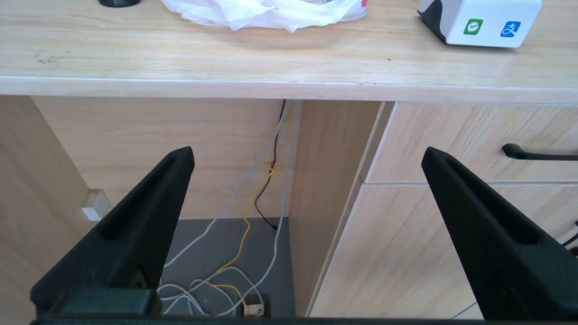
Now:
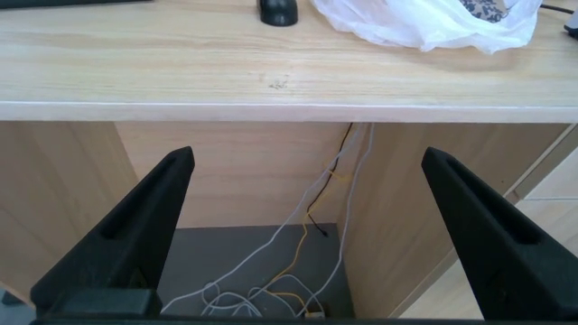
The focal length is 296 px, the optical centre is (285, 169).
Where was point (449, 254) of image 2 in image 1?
[331, 243]
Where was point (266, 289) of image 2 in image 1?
[208, 281]
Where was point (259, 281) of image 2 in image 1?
[203, 273]
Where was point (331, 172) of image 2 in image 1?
[271, 165]
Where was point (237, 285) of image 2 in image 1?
[178, 277]
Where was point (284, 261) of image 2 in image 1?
[230, 254]
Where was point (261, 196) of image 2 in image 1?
[205, 188]
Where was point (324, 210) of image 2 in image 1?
[270, 204]
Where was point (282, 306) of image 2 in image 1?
[222, 298]
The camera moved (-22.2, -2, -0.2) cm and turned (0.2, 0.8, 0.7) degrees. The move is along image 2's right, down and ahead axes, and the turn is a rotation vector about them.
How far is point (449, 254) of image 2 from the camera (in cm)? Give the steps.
Match in image 1: (331, 243)
Lens distortion: small
With the camera's turn undone = (331, 243) rotated by (-0.2, -0.8, -0.7) degrees = (328, 243)
Parallax in x = 328 − 449 = -121 px
Pixels from centre = 328 − 285 = 43 px
Depth = (focal length × move right − pixels from centre × move ahead) ÷ parallax = (296 × (-22.2) − 43 × (-0.2)) ÷ (-121) = (-6571.2 − (-8.6)) ÷ (-121) = -6562.6 ÷ (-121) = 54.2 cm
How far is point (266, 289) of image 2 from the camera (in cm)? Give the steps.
Match in image 1: (208, 281)
Lens distortion: small
With the camera's turn undone = (208, 281) rotated by (-0.2, -0.8, -0.7) degrees = (205, 284)
Parallax in x = 205 − 266 = -61 px
Pixels from centre = 205 − 285 = -80 px
Depth = (focal length × move right − pixels from centre × move ahead) ÷ parallax = (296 × (-22.2) − (-80) × (-0.2)) ÷ (-61) = (-6571.2 − 16) ÷ (-61) = -6587.2 ÷ (-61) = 108.0 cm
